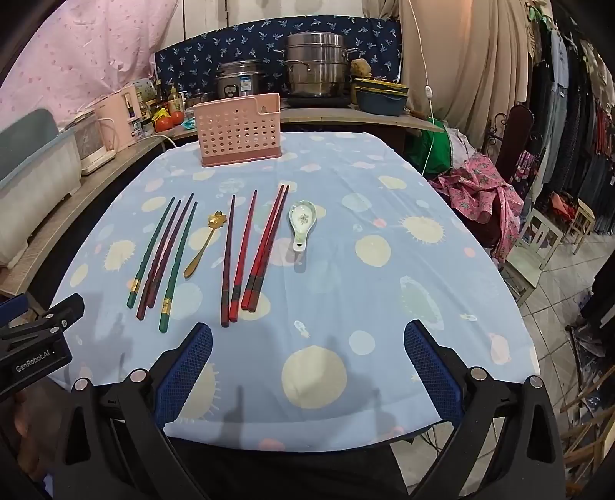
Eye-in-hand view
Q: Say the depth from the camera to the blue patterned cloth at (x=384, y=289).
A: 9.4 inches
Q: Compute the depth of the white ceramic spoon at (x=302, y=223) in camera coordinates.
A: 12.4 inches
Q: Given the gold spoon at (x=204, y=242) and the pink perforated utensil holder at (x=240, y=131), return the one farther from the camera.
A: the pink perforated utensil holder
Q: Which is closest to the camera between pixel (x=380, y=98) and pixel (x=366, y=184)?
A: pixel (x=366, y=184)
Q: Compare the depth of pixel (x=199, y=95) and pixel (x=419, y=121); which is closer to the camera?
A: pixel (x=419, y=121)
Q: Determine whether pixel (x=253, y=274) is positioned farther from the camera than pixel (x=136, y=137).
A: no
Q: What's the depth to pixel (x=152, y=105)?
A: 32.9 inches
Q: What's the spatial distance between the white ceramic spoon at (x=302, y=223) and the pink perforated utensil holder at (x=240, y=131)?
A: 11.3 inches
